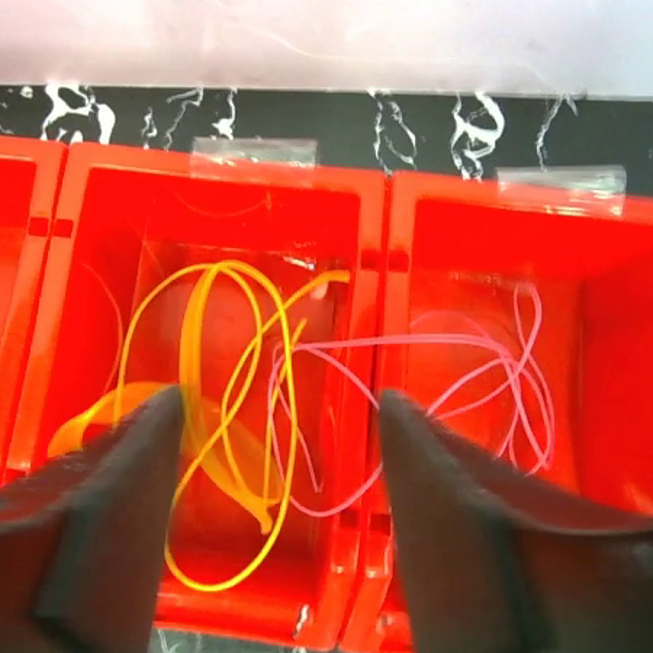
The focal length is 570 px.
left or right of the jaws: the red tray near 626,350 Right for the red tray near 626,350.
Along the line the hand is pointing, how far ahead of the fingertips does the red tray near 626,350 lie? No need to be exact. 6 centimeters ahead.
